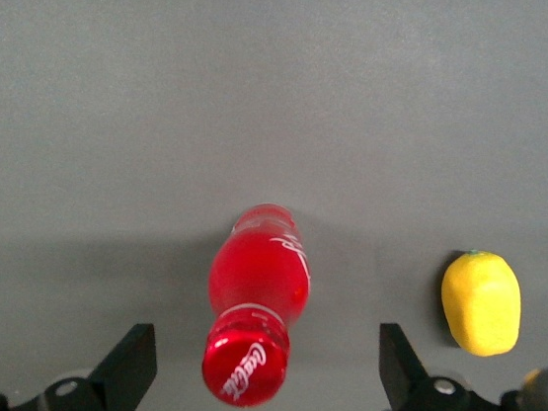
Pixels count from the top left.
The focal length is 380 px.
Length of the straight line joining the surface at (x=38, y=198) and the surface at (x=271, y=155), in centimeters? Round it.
About 18 centimeters
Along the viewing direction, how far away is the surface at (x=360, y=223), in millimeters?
About 300 millimeters
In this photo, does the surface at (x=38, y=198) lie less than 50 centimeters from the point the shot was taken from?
Yes
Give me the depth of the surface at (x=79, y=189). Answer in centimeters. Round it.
About 29 centimeters
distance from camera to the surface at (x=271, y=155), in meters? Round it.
About 0.29 meters
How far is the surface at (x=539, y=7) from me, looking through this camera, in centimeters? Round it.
About 28 centimeters
